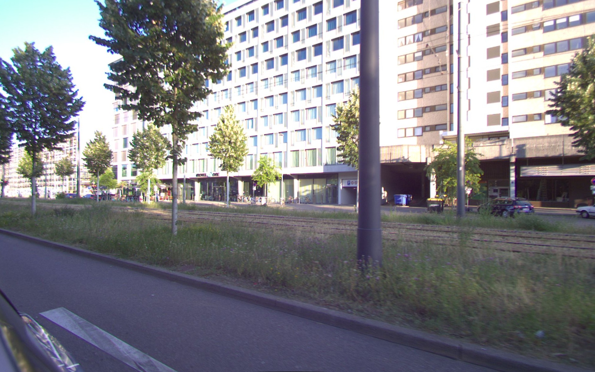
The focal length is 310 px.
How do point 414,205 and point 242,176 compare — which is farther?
point 242,176

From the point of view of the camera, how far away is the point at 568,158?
3175cm

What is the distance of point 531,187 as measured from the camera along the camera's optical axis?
47.2 m

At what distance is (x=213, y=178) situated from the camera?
5500cm

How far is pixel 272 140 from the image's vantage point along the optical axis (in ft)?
151

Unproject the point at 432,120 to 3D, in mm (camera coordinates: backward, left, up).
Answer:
(-44734, -20127, 9129)

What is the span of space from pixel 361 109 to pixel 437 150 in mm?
25458

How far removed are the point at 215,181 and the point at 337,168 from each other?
25.5 m

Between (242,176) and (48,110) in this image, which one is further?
(242,176)

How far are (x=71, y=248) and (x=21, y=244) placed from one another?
260cm

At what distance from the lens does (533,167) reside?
29127 millimetres

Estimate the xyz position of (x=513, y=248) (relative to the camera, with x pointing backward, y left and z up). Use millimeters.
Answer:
(-7175, -5122, -1432)

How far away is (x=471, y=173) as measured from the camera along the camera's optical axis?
2541cm

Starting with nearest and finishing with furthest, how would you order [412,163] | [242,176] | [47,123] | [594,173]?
[47,123] → [594,173] → [412,163] → [242,176]

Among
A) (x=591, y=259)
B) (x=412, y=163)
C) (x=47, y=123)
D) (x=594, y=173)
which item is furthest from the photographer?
(x=412, y=163)

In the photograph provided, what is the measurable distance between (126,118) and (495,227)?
80.6 metres

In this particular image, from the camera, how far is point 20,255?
6.99 m

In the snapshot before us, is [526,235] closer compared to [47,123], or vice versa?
[526,235]

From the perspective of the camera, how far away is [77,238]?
25.7ft

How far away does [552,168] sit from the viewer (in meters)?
28.4

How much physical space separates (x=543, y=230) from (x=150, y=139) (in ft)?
92.8

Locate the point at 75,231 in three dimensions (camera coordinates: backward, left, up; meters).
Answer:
(-9.18, 6.46, -1.33)

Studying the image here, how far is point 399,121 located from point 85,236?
46.3m
